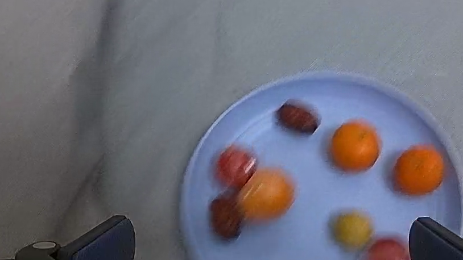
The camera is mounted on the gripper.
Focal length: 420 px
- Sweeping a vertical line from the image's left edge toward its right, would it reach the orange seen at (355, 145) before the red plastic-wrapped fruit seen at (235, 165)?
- No.
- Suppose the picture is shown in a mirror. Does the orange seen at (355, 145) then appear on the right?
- No.
